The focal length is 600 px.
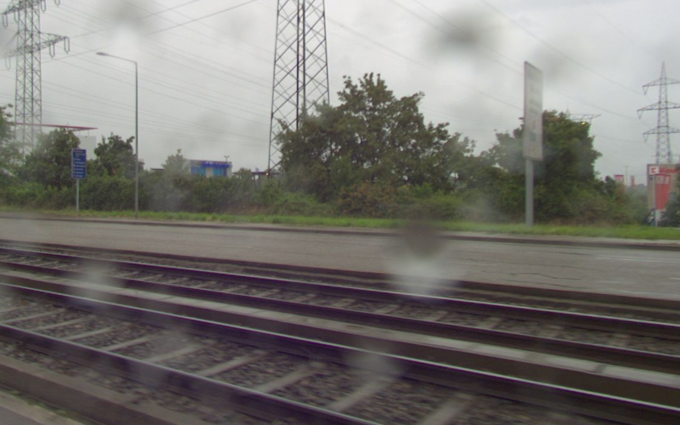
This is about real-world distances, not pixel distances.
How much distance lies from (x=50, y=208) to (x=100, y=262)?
1127 inches

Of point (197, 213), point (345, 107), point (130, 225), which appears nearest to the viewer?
point (130, 225)

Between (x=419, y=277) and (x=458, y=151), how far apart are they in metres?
29.9

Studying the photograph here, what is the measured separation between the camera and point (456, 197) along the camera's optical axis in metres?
37.5

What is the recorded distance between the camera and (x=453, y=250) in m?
16.8

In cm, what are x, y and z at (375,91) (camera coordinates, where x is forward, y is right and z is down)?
(3686, 206, -709)

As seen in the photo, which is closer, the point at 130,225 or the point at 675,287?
the point at 675,287

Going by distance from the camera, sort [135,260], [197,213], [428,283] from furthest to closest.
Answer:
[197,213]
[135,260]
[428,283]

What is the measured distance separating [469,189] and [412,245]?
24325 millimetres

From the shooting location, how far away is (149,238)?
65.9 feet

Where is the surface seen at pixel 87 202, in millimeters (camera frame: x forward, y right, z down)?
(36537, -16024, -579)

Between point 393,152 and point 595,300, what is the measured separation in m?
28.0

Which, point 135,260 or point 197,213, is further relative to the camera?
point 197,213

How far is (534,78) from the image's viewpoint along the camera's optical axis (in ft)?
73.3

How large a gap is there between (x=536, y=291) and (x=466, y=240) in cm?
1090

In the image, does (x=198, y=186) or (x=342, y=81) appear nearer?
(x=198, y=186)

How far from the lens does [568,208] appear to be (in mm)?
29330

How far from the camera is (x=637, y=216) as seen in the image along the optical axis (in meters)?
29.7

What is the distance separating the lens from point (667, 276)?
1209 centimetres

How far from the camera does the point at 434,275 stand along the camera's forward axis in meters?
11.3

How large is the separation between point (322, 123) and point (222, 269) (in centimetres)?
2627

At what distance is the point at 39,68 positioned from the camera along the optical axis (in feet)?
220

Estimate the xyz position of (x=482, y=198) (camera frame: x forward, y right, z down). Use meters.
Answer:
(33.72, 7.37, -0.75)
